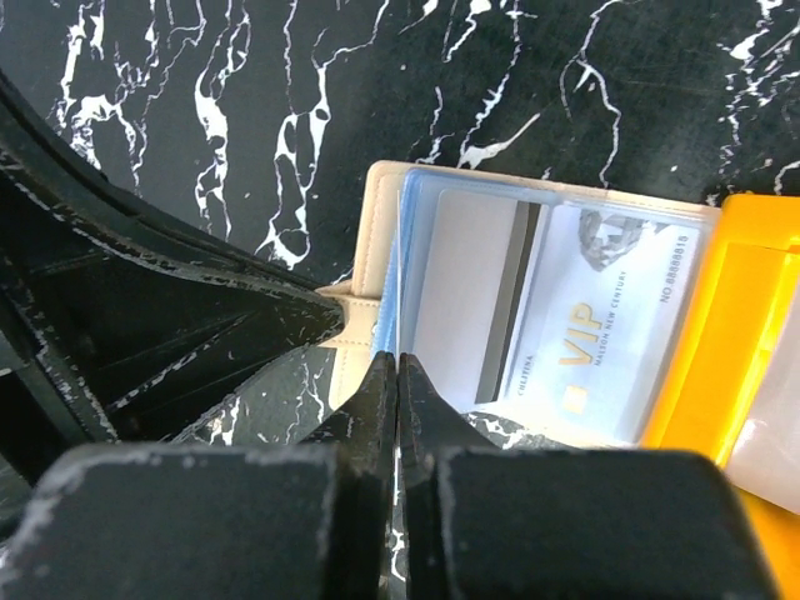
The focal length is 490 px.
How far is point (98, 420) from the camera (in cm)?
11.9
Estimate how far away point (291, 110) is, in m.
0.232
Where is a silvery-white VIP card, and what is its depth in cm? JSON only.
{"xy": [609, 274], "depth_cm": 18.7}
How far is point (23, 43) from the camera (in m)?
0.282
